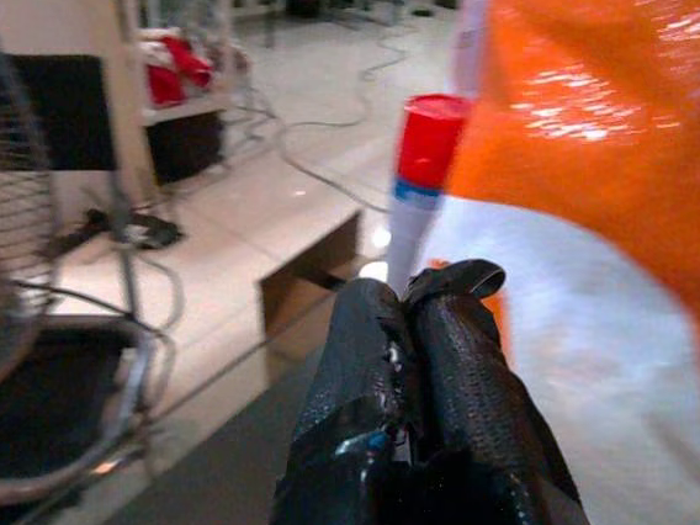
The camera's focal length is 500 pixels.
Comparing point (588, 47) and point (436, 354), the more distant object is point (588, 47).
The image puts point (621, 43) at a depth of 153mm.
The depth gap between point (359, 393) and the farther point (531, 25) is 126mm.
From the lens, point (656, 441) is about 164mm away.
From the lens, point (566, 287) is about 178mm away.
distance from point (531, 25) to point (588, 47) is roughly 32mm
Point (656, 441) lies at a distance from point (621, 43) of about 132mm.
